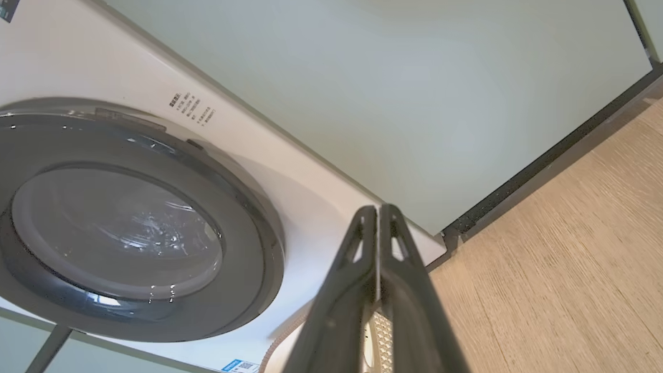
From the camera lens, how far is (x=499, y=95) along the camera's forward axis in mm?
439

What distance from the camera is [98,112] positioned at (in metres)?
0.42

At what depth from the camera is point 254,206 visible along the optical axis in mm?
490

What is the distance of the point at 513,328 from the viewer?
49.0 centimetres

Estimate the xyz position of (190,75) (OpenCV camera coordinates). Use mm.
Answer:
(-160, -126, 410)

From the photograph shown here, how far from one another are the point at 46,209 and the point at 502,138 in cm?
67.7

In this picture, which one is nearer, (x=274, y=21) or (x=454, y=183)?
(x=274, y=21)

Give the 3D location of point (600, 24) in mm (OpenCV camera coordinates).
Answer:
(340, -206, 385)

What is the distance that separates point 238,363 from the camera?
0.83 meters

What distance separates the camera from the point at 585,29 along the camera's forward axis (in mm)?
388

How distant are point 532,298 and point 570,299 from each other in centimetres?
5.5

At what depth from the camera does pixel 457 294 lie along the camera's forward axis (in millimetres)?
599

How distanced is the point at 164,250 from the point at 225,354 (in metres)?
0.33

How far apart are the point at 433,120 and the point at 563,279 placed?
0.30m

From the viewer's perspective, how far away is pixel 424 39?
39.2 cm

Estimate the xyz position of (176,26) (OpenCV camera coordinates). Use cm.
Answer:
(-16.3, -16.9, 37.8)

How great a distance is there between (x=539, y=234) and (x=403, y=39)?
38.4 centimetres

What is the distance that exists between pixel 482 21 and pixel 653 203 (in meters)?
0.35

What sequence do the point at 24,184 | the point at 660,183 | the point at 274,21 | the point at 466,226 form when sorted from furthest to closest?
the point at 466,226
the point at 24,184
the point at 660,183
the point at 274,21

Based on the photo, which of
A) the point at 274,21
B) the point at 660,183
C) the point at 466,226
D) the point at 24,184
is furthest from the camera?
the point at 466,226

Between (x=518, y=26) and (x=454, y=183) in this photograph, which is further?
(x=454, y=183)

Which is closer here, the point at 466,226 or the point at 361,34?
the point at 361,34

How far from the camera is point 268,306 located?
0.70 m
